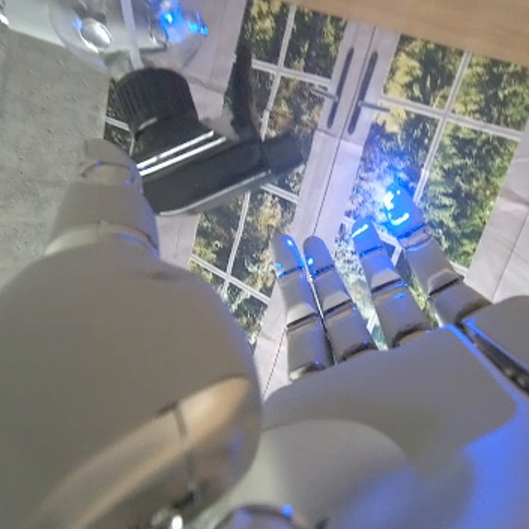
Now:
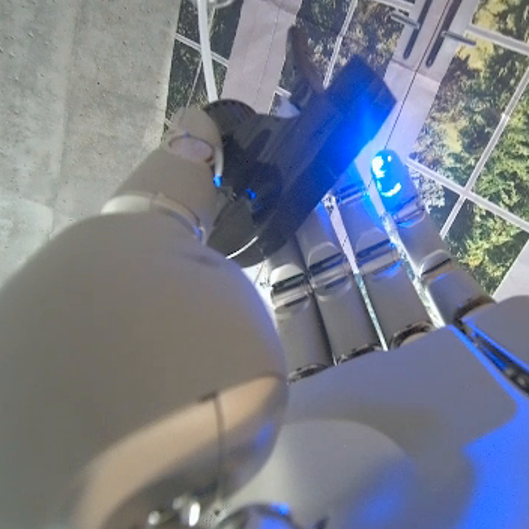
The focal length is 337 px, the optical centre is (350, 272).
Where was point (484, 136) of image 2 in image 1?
[409, 190]
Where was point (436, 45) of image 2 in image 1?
[355, 114]
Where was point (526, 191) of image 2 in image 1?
[454, 237]
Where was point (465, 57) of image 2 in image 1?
[382, 123]
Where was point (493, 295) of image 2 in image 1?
hidden
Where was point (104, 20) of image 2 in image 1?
[25, 111]
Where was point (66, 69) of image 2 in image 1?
out of view
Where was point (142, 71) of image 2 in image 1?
[70, 156]
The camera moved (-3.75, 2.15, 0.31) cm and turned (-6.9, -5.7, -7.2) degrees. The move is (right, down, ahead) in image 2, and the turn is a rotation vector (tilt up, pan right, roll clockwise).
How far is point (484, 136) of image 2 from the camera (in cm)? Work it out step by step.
Match in image 1: (409, 190)
Lens distortion: small, but non-square pixels can throw off triangulation
Depth by eye: about 52.5 cm
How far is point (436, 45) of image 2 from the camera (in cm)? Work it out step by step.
Match in image 1: (355, 114)
Lens distortion: small, but non-square pixels can throw off triangulation
Depth by eye: about 54.2 cm
